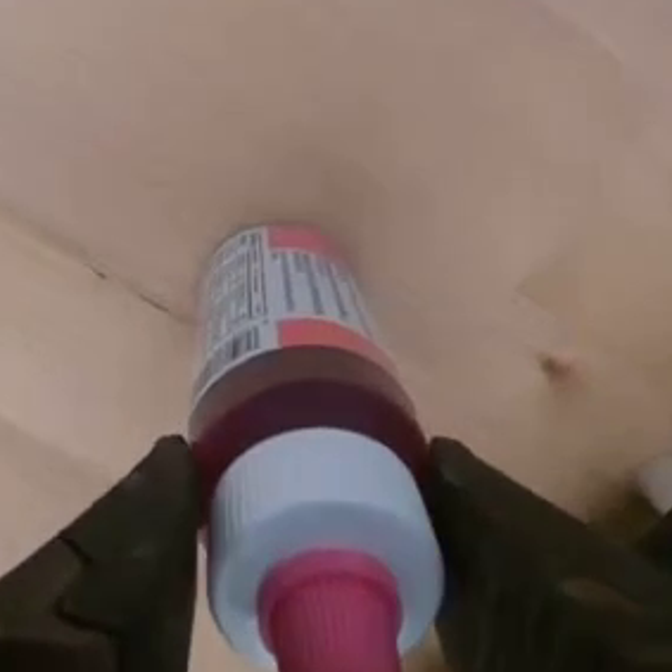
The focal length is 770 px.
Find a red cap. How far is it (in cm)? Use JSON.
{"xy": [331, 616], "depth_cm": 8.0}
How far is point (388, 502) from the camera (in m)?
0.085
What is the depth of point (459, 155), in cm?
18.2
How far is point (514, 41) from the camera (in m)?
0.173
